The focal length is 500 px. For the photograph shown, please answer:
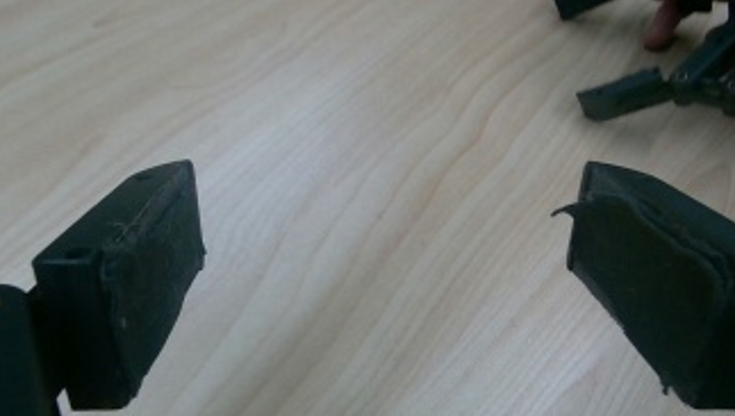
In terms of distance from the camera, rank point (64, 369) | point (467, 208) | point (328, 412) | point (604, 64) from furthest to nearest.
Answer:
1. point (604, 64)
2. point (467, 208)
3. point (328, 412)
4. point (64, 369)

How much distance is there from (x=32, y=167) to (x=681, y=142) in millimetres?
340

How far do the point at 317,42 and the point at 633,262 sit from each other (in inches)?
9.10

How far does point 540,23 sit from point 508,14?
0.021 metres

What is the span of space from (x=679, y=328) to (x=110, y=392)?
0.282 feet

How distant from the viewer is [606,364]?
0.709 feet

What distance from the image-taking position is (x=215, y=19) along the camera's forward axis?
0.276 meters

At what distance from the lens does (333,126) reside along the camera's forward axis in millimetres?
253

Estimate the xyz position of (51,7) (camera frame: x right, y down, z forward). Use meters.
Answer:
(-0.173, -0.109, 0.261)

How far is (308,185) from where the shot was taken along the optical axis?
9.23 inches

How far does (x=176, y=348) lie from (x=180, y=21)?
180 millimetres

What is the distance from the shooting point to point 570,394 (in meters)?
0.208

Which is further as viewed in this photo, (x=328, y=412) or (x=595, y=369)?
(x=595, y=369)

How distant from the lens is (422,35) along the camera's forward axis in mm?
294

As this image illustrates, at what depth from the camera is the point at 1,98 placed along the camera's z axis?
22.9 cm

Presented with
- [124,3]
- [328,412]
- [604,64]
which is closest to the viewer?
[328,412]

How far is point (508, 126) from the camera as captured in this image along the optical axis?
10.71 inches

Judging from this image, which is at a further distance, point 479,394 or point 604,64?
point 604,64

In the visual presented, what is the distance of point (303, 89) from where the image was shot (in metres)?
0.261

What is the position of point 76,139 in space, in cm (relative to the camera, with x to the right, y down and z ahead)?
(-13.7, -3.2, 22.6)

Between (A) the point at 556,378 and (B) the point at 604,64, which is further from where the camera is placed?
(B) the point at 604,64

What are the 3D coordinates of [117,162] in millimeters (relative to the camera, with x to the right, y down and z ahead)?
(-116, -21, 224)

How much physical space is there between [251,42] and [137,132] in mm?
82
